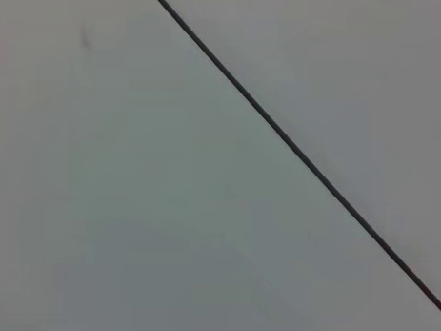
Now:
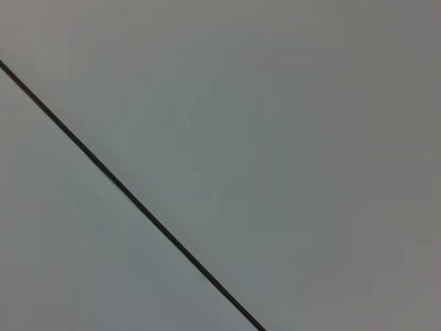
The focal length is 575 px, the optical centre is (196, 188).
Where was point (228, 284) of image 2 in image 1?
[419, 272]
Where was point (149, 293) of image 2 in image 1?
[335, 273]
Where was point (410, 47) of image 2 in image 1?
out of view
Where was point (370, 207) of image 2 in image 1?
out of view
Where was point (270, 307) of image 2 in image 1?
out of view
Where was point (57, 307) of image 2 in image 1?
[245, 279]
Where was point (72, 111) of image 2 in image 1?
[266, 90]
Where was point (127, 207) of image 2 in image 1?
[316, 187]
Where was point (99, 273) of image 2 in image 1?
[286, 250]
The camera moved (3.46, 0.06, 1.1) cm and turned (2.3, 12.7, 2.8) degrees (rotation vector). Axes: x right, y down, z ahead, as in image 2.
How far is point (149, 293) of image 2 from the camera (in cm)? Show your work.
Match in image 1: (335, 273)
Lens distortion: small
With the camera's turn undone = (335, 273) rotated by (-2.3, -12.7, -2.8) degrees = (210, 290)
Disparity in x = 210 - 149 = 61 px
Pixels from centre = 210 - 196 = 14 px
Depth = (focal length * move right - pixels from centre * move ahead) / disparity = (575 * 3.46 - 14 * 1.1) / 61 = (1989.5 - 15.4) / 61 = 1974.1 / 61 = 32.4 cm
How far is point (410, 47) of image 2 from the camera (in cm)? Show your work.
Match in image 1: out of view, so can't triangulate
Estimated depth ~ 34.7 cm
